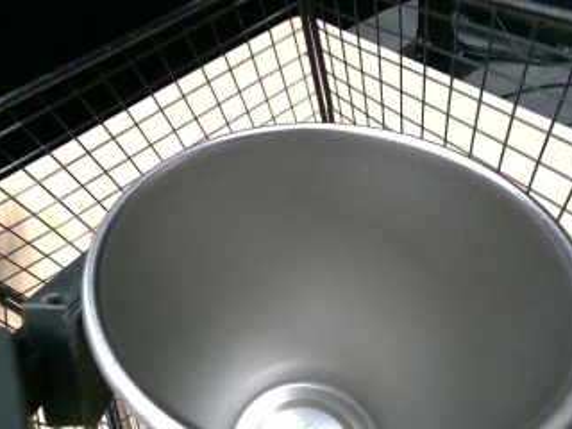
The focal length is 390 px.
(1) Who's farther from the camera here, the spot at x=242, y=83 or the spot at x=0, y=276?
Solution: The spot at x=242, y=83.
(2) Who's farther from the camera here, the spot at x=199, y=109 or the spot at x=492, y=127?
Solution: The spot at x=199, y=109.
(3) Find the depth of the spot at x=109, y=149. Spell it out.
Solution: Forty centimetres.
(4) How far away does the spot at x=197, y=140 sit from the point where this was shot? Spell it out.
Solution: Thirty-eight centimetres.
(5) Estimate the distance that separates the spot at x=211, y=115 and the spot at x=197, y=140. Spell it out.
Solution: Four centimetres.
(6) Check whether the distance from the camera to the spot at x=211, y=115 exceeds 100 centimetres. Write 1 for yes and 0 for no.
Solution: 0
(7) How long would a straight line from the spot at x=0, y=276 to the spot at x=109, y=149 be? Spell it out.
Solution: Sixteen centimetres.
